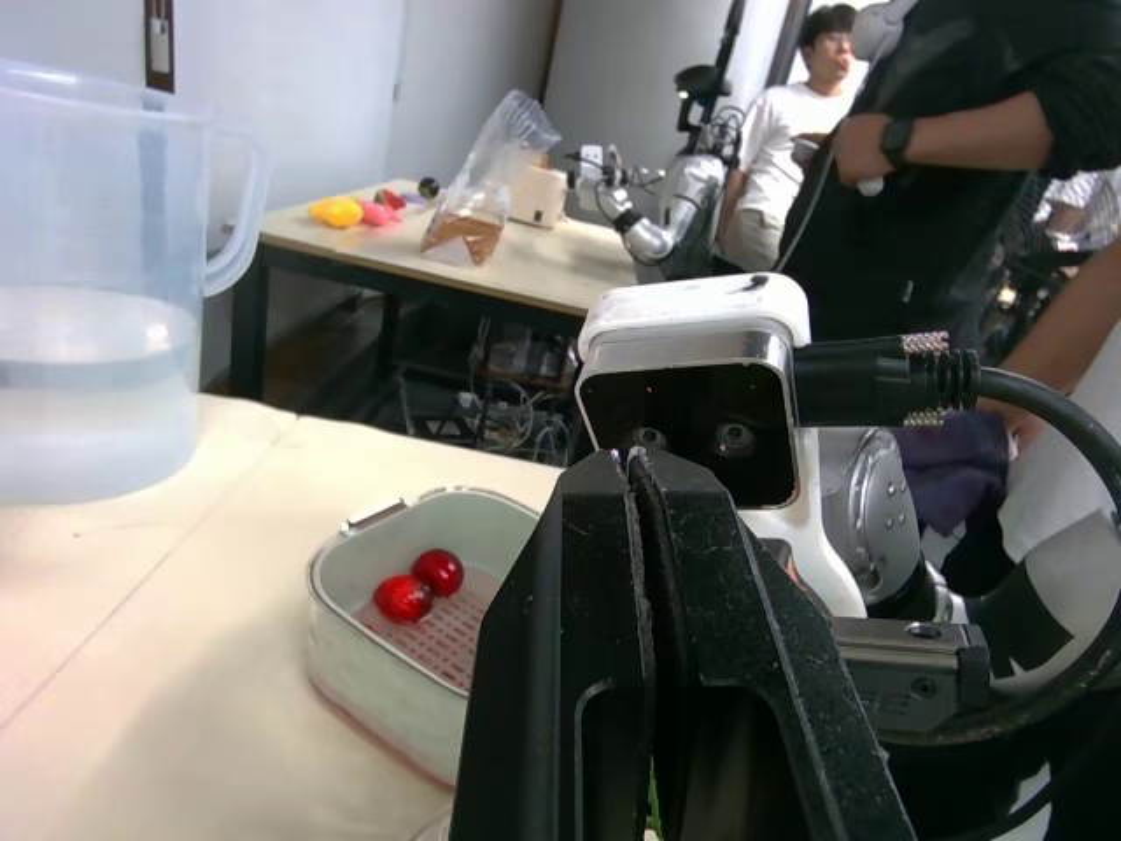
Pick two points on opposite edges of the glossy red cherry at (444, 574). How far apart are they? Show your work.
Real span ≈ 3.0 cm
Edge pixels: (423, 554), (458, 588)
Apparent span = √((458 − 423)² + (588 − 554)²) = 49 px
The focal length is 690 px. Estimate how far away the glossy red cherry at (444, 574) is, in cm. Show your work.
Depth = focal length × real span / apparent span = 690 × 3.0 / 49 = 42.2 cm
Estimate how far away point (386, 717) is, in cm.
32.3
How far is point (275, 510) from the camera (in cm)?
50.5
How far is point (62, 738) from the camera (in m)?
0.316
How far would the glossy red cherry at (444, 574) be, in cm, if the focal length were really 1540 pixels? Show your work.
Depth = focal length × real span / apparent span = 1540 × 3.0 / 49 = 94.3 cm
